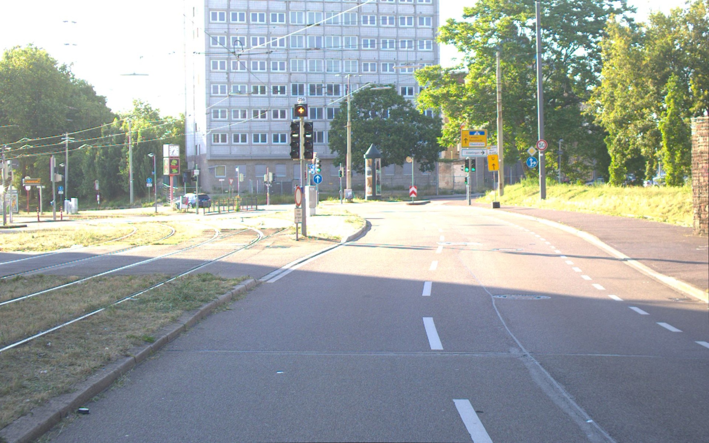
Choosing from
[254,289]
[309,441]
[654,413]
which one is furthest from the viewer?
[254,289]

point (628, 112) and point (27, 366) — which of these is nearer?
point (27, 366)

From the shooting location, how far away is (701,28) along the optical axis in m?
70.8

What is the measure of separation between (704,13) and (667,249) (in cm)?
4606

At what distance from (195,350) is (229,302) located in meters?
4.02

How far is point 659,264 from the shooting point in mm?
26882

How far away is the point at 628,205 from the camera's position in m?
54.2

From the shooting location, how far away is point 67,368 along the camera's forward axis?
10516mm

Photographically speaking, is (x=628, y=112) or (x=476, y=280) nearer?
(x=476, y=280)

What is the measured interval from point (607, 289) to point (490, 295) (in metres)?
2.98

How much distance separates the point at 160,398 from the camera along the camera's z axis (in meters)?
9.84

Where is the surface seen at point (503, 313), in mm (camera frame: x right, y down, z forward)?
(2035, 1287, 16995)

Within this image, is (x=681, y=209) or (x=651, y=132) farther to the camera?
(x=651, y=132)

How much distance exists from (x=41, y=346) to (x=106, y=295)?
20.7 feet

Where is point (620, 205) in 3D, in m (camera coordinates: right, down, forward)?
(11.70, -0.50, 55.21)

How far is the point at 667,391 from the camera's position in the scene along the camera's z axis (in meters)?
10.6

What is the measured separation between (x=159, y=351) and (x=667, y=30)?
210 ft

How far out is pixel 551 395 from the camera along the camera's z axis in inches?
405

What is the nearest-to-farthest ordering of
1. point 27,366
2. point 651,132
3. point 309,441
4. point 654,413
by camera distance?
point 309,441 → point 654,413 → point 27,366 → point 651,132

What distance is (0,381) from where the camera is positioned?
9.84 metres

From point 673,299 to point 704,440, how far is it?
11.9 meters

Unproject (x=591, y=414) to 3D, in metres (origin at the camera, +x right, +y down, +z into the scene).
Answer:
(1.78, 1.46, 9.40)

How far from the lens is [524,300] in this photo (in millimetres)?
18853
